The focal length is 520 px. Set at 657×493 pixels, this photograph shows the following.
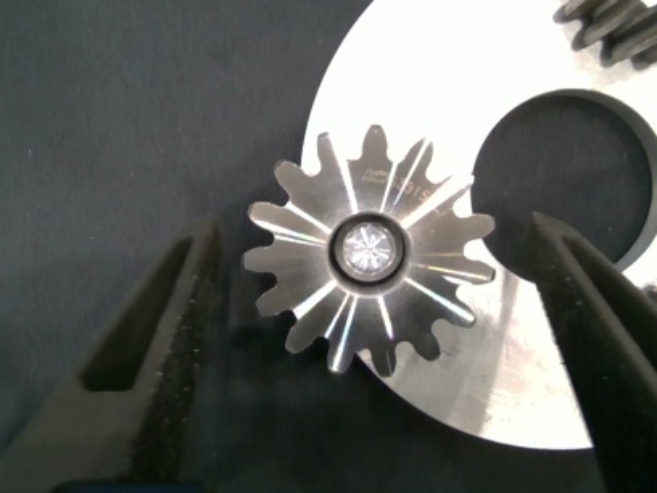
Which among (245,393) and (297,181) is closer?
(297,181)

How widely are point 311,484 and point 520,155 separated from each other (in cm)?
10.6

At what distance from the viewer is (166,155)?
0.14m

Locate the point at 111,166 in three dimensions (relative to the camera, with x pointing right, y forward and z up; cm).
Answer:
(-5.8, 14.0, 2.1)

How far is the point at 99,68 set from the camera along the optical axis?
138 mm

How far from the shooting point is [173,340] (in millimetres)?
86

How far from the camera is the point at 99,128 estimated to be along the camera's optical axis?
0.458ft

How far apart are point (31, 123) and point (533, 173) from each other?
134 millimetres

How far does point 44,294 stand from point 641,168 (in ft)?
0.54

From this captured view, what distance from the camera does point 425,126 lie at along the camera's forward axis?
132 mm

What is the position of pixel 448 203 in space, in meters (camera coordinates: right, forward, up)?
(0.024, 0.106, 0.009)

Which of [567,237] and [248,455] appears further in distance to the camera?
[248,455]

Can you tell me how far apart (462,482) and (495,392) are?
2.8 centimetres

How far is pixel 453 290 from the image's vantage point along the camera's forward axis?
0.347 feet

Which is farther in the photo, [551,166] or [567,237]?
[551,166]

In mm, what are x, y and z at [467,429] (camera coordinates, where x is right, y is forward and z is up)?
(38, 141, -50)

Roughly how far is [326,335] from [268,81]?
2.77 inches

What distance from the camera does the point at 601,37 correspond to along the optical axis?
0.13 meters

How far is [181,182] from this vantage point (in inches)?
5.52

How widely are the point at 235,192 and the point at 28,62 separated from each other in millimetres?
66

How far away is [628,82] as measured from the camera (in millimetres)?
131
